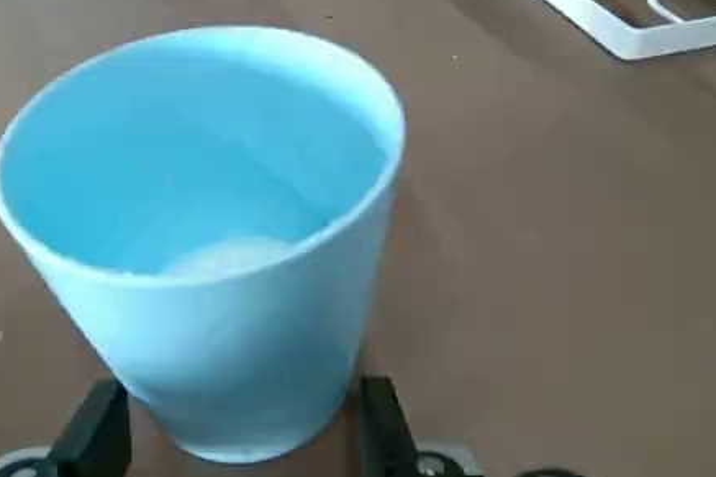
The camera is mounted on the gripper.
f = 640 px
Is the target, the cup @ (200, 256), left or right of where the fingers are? Left
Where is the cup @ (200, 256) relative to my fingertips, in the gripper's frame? 1.4 cm left / 3.0 cm up / 2.5 cm forward
